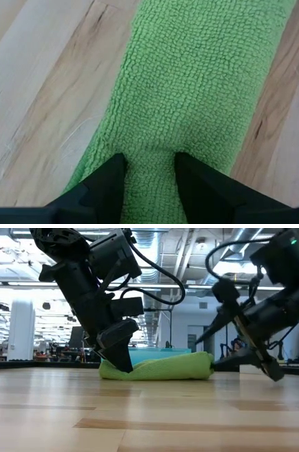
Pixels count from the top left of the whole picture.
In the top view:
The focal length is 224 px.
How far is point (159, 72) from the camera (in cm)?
10.1
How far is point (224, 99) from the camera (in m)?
0.10
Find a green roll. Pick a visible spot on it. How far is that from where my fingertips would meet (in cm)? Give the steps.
Where the fingertips would meet: at (148, 163), depth ~ 11.0 cm
Green roll: at (150, 147), depth ~ 9.8 cm
Ahead = object depth - fingertip depth = 9.8 - 11.0 = -1.2 cm
Right of the fingertips ~ 0.0 cm
Down from the fingertips ~ -0.9 cm
Distance = sqrt(ahead**2 + right**2 + down**2) = sqrt((-1.2)**2 + 0.0**2 + (-0.9)**2) = 1.5 cm
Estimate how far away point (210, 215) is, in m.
0.07
